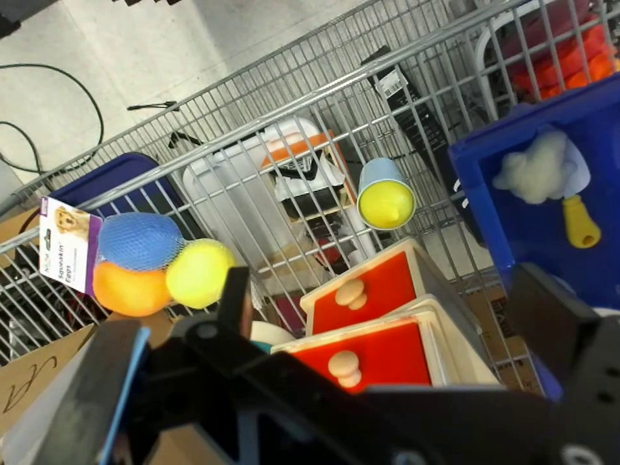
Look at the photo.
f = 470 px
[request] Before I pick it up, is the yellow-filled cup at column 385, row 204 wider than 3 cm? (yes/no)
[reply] Yes.
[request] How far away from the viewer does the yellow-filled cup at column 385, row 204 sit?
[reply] 39.1 cm.
